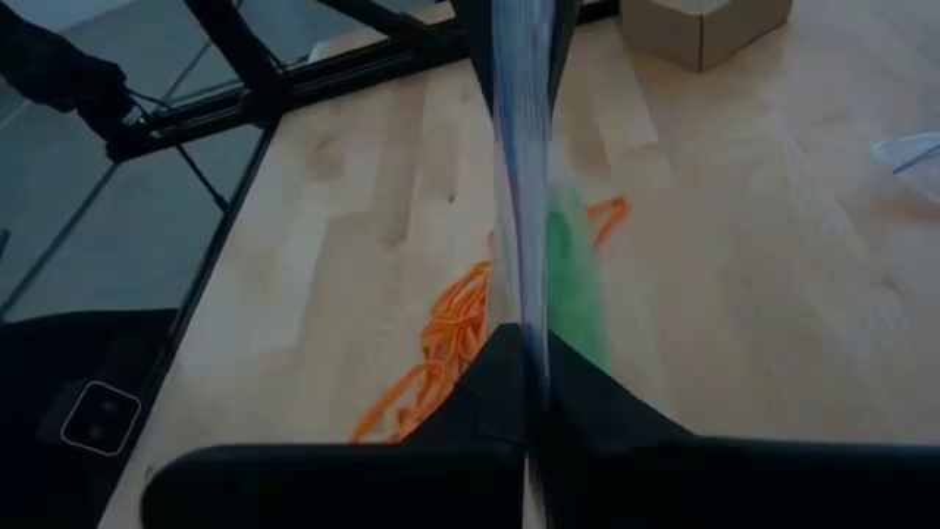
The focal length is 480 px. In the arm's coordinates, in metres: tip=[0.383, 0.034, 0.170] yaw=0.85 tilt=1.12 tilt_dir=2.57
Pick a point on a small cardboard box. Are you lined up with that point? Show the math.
Small cardboard box: pixel (691, 31)
Going straight down, the gripper lands: below the image
Offset right in the image ≈ 0.145 m
Offset up in the image ≈ 0.355 m
Image right, in the arm's axes = (cos(yaw), sin(yaw)) = (cos(0.85), sin(0.85)) = (0.660, 0.751)
Image up, in the arm's axes = (-sin(yaw), cos(yaw)) = (-0.751, 0.660)
Move = offset right * image right + offset up * image up = 0.145 * (0.660, 0.751) + 0.355 * (-0.751, 0.660) = (-0.171, 0.343) m
New position = tip + move = (0.383, 0.034) + (-0.171, 0.343) = (0.212, 0.377) m
Distance to move = sqrt((-0.171)^2 + 0.343^2) = 0.383 m
Lined up (within 0.02 m)? 0.383 >= 0.02, so no
